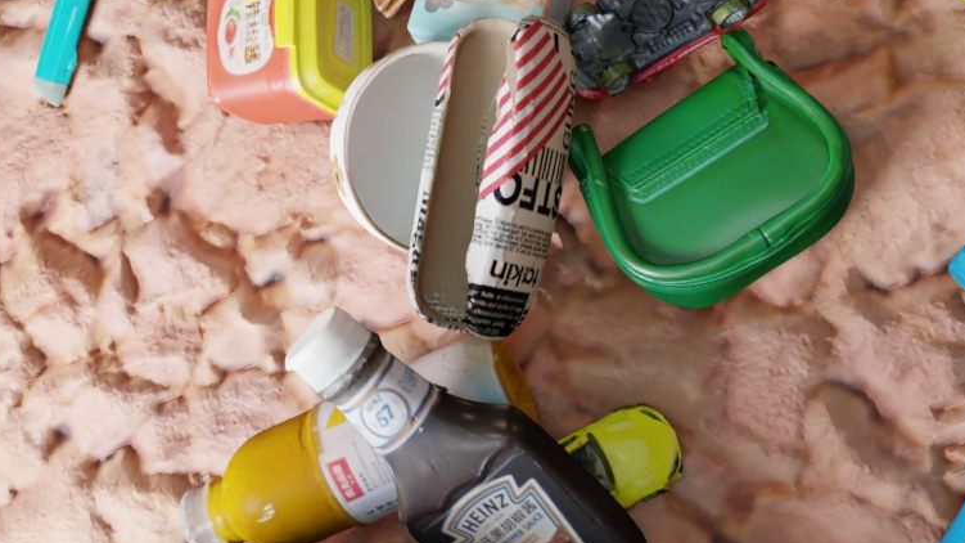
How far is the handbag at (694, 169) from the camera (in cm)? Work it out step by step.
Opposite edges: (604, 244), (823, 106)
Real size ≈ 13.3 cm
Size in pixels = √((823 - 604)² + (244 - 106)²) = 259 px
Focal length ≈ 1180 px
Distance = focal length · real size / size in pixels = 1180 · 13.3 / 259 = 60.6 cm
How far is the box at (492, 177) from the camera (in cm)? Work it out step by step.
Opposite edges: (526, 17), (467, 333)
Real size ≈ 16.4 cm
Size in pixels = √((526 - 467)² + (333 - 17)²) = 321 px
Distance = focal length · real size / size in pixels = 1180 · 16.4 / 321 = 60.3 cm
